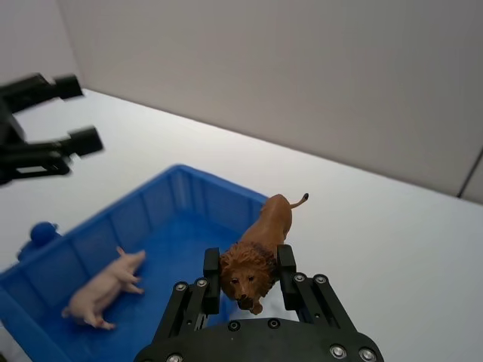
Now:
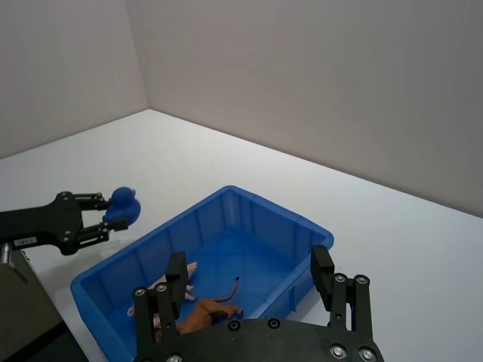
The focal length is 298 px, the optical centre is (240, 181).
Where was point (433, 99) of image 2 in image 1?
[378, 72]
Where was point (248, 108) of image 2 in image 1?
[194, 85]
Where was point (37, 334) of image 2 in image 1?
out of view
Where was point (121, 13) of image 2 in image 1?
out of view
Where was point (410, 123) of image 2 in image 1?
[356, 97]
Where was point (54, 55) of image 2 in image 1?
out of view
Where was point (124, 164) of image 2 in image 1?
hidden
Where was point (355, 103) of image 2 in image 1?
[304, 78]
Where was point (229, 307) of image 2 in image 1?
hidden
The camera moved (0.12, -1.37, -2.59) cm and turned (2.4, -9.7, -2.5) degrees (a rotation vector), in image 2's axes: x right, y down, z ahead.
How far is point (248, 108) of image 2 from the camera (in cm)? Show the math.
Match in image 1: (194, 85)
Lens distortion: small
Corrected for the turn = (194, 85) rotated by (-2.4, 9.7, 2.5) degrees = (249, 99)
Shift in y = 99 - 108 = -9 px, too small to triangulate
Estimated depth ≈ 68.1 cm
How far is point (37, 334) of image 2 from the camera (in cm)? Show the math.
Match in image 1: out of view, so can't triangulate
Estimated depth ≈ 96.3 cm
